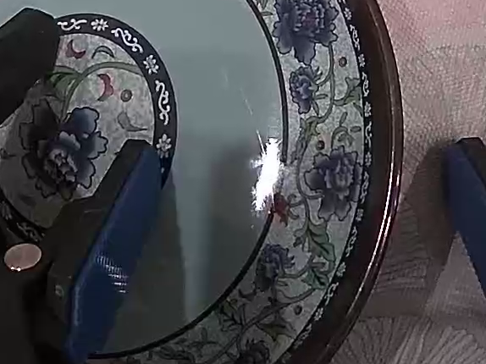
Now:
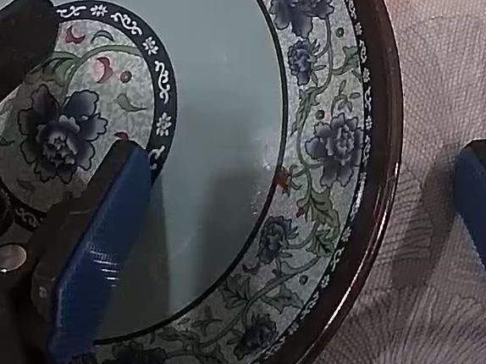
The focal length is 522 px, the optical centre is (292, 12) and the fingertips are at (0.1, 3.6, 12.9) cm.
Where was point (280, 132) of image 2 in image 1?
[280, 160]
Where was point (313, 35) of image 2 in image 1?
[316, 63]
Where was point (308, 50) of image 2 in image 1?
[310, 77]
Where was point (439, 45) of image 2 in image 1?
[444, 77]
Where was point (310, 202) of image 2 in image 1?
[307, 234]
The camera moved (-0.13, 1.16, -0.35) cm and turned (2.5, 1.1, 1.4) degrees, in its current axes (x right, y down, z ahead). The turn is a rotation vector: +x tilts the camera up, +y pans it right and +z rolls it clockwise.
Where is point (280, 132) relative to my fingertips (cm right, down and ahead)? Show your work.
Match in image 1: (280, 160)
Lens distortion: small
Corrected for the turn = (280, 160) rotated by (-2.5, -1.1, -1.4) degrees = (274, 185)
Parallax in y = 185 - 132 = 53 px
Pixels from centre = 185 - 12 = 173 px
Depth = (focal length × move down - pixels from centre × move ahead) / parallax = (522 × 1.16 - 173 × (-0.35)) / 53 = (605.52 - (-60.55)) / 53 = 666.07 / 53 = 12.6 cm
Right of the camera = (x - centre x) × depth / focal length = (280 - 292) × 12.6 / 522 = -0.3 cm
Down from the camera = (y - centre y) × depth / focal length = (132 - 12) × 12.6 / 522 = 2.9 cm
Offset = (right, down, depth) - fingertips = (-0.3, 2.9, 12.6) - (0.1, 3.6, 12.9) = (-0.4, -0.7, -0.3) cm
Would closing now pinch that exact spot? yes
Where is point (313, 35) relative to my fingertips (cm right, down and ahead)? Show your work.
Match in image 1: (316, 63)
Lens distortion: small
Corrected for the turn = (316, 63) rotated by (-2.5, -1.1, -1.4) degrees = (308, 86)
Parallax in y = 86 - 35 = 51 px
Pixels from centre = 86 - 12 = 74 px
Depth = (focal length × move down - pixels from centre × move ahead) / parallax = (522 × 1.16 - 74 × (-0.35)) / 51 = (605.52 - (-25.9)) / 51 = 631.42 / 51 = 12.4 cm
Right of the camera = (x - centre x) × depth / focal length = (313 - 292) × 12.4 / 522 = 0.5 cm
Down from the camera = (y - centre y) × depth / focal length = (35 - 12) × 12.4 / 522 = 0.5 cm
Offset = (right, down, depth) - fingertips = (0.5, 0.5, 12.4) - (0.1, 3.6, 12.9) = (0.4, -3.1, -0.5) cm
Would closing now pinch that exact spot? no
